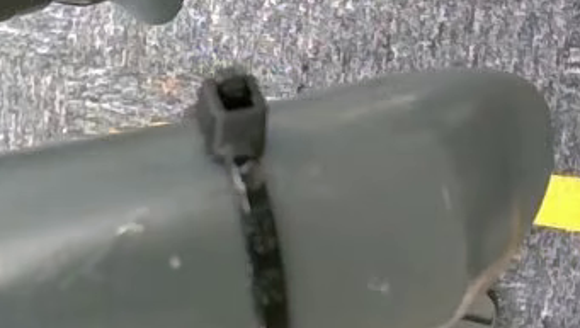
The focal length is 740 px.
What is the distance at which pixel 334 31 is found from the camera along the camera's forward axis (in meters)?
0.68

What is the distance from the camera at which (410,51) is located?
65.7cm

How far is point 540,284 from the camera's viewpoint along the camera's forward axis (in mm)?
640

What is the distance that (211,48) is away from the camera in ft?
2.40

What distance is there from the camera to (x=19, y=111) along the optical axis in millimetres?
834

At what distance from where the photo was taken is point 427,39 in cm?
65.0

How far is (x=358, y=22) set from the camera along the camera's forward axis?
2.202 ft
